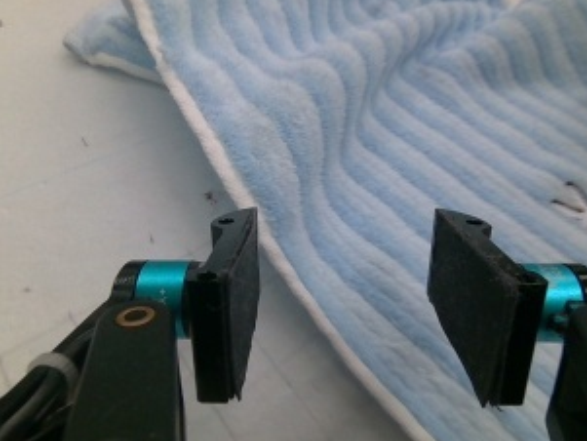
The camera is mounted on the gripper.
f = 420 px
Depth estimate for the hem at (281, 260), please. 12cm
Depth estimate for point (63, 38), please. 21cm
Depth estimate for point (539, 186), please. 18cm
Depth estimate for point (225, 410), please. 11cm
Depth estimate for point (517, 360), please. 7cm
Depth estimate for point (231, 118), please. 14cm
